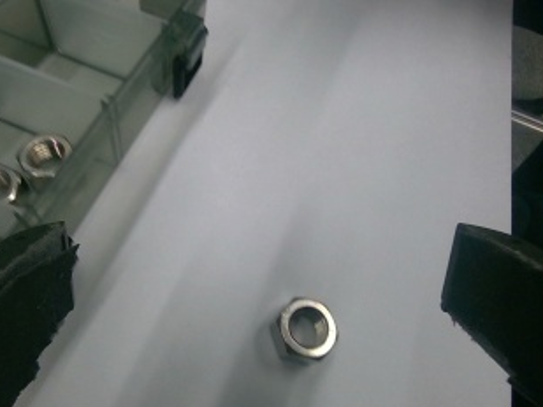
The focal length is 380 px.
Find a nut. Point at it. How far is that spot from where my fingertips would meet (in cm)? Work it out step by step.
Where the fingertips would meet: at (255, 236), depth: about 11.4 cm
Nut: at (304, 328), depth: about 14.1 cm
Ahead = object depth - fingertip depth = 14.1 - 11.4 = 2.7 cm
Right of the fingertips: about 2.1 cm
Down from the fingertips: about 3.6 cm
Distance = sqrt(ahead^2 + right^2 + down^2) = sqrt(2.7^2 + 2.1^2 + 3.6^2) = 5.0 cm
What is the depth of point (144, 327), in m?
0.141
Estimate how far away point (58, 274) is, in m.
0.081
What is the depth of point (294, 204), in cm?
17.4
